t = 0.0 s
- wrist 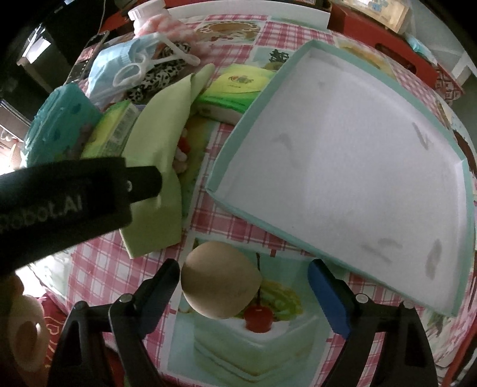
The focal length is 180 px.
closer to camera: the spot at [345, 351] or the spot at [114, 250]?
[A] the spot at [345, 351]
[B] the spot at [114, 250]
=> A
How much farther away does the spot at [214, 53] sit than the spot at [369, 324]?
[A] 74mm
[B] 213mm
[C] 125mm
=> C
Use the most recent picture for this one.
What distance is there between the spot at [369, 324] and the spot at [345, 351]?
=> 19mm
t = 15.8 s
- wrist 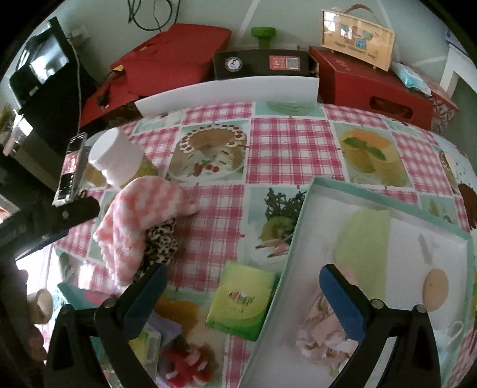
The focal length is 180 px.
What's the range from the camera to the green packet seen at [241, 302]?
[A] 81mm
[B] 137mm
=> B
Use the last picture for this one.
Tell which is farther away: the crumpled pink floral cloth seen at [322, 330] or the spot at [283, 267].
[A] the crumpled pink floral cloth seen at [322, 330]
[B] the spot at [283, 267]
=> B
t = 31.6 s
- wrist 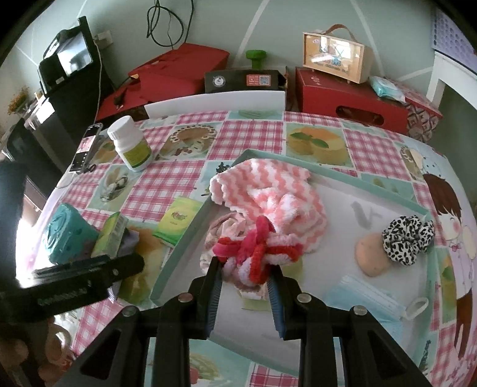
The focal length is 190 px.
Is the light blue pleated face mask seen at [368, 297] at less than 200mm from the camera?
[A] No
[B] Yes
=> B
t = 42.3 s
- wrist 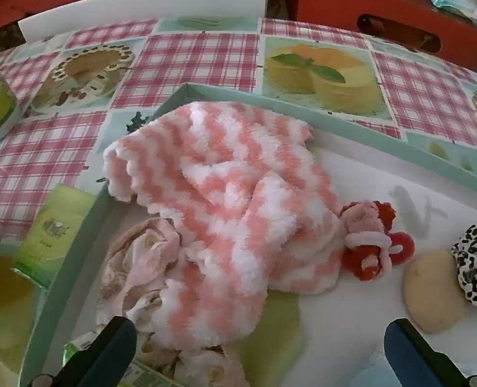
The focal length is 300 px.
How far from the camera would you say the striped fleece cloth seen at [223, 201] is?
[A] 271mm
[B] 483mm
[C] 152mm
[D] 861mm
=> C
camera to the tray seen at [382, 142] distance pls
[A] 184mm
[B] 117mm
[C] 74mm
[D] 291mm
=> A
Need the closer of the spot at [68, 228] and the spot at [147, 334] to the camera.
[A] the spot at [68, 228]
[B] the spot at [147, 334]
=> B
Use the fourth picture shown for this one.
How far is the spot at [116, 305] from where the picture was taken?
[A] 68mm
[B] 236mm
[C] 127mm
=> C
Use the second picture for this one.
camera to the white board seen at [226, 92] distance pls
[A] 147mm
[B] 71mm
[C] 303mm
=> C
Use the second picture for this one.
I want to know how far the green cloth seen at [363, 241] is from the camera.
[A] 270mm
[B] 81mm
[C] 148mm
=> C
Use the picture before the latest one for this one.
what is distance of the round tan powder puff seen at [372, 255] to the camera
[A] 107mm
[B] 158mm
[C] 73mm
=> B
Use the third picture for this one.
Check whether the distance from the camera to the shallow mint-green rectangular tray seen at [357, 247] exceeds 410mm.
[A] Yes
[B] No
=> B
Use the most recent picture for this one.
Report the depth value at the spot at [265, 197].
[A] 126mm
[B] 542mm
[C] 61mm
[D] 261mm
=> A
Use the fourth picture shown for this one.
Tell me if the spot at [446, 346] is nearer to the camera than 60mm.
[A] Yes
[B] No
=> B
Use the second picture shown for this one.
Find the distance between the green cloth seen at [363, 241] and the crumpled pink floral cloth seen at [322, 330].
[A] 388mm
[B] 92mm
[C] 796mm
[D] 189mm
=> B
